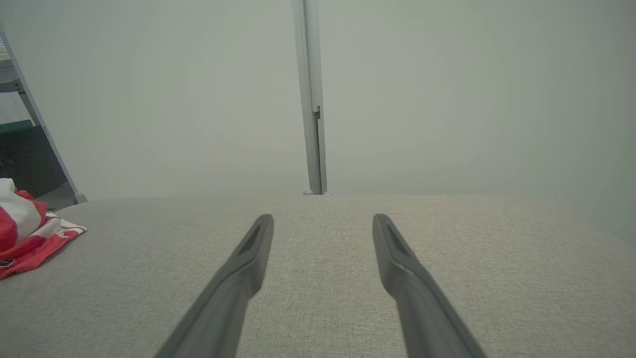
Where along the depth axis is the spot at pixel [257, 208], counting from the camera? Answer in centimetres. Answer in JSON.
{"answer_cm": 42.8}
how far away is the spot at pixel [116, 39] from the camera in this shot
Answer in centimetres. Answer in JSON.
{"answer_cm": 68.1}
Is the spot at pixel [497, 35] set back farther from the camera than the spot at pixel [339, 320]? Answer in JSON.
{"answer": true}
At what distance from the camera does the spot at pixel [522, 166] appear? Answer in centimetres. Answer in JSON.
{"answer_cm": 65.0}
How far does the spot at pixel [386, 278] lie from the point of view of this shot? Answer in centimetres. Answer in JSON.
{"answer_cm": 8.5}
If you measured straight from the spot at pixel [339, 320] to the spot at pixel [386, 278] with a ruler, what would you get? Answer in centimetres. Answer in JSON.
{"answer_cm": 15.3}
